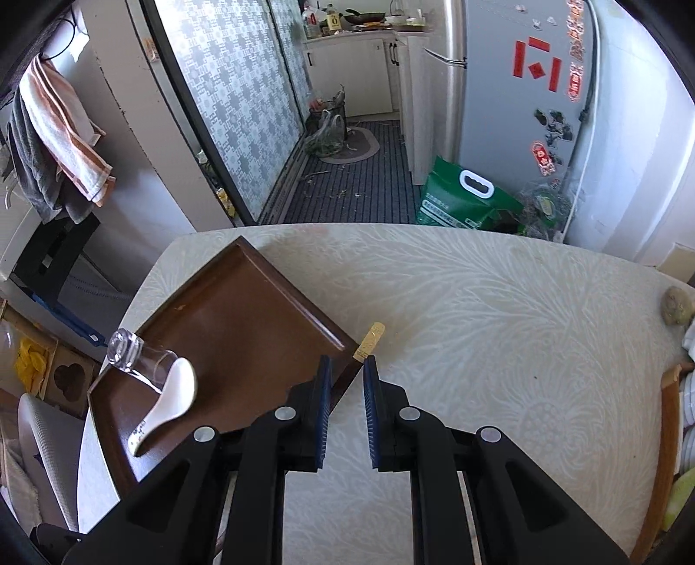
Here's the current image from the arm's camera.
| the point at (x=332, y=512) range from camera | 14.0 cm |
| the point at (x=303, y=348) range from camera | 20.2 cm |
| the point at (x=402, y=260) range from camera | 24.5 cm |
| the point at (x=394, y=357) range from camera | 19.7 cm |
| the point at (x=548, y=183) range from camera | 57.3 cm |
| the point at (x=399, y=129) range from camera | 155.0 cm |
